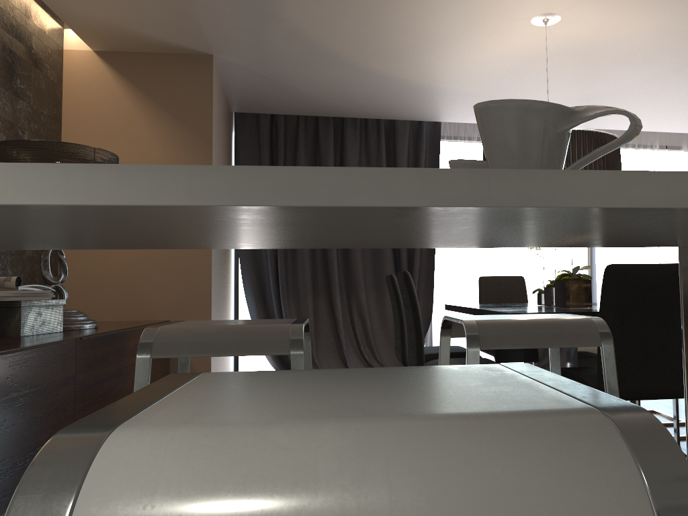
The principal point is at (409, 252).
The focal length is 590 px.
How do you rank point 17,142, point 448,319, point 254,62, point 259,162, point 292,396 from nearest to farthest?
point 292,396
point 448,319
point 17,142
point 254,62
point 259,162

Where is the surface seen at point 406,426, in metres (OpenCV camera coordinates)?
(0.00, 0.10, 0.33)

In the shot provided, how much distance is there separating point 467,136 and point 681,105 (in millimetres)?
2066

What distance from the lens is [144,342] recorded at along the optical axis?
1.25 meters

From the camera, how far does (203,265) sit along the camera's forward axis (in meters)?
3.97

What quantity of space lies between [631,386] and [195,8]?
120 inches

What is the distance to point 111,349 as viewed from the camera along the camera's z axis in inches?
114

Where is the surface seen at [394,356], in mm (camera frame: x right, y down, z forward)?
(-143, 1033, 5853)

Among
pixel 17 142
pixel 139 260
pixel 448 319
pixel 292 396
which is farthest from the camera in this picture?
pixel 139 260

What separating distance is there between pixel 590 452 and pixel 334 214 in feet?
1.38

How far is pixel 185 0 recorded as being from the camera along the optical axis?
3304 millimetres

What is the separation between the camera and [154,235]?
884 millimetres

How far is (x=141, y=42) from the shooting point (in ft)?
12.7

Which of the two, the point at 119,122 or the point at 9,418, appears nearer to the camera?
the point at 9,418

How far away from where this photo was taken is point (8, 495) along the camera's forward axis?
197 cm

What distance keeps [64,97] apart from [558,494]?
4.48 m

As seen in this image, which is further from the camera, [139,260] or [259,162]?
[259,162]

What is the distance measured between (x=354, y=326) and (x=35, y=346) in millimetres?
3689

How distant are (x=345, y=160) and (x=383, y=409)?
555 centimetres

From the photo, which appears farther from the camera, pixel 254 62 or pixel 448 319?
pixel 254 62

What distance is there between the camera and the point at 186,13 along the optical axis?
3465 millimetres

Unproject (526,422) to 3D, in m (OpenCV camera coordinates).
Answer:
(0.07, 0.10, 0.34)

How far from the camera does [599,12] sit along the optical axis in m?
3.51
